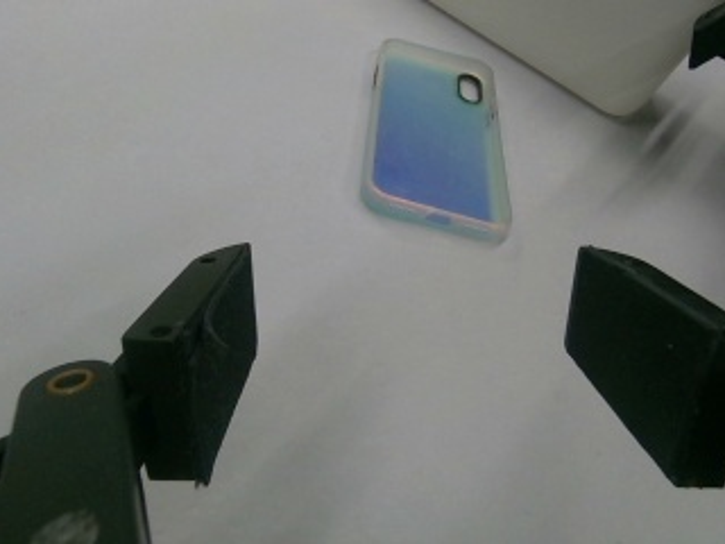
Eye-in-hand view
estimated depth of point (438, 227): 0.233 metres.
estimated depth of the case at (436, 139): 0.273 metres.
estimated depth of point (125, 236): 0.190 metres.
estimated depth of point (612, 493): 0.177 metres.
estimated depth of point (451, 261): 0.223 metres.
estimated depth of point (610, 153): 0.310 metres.
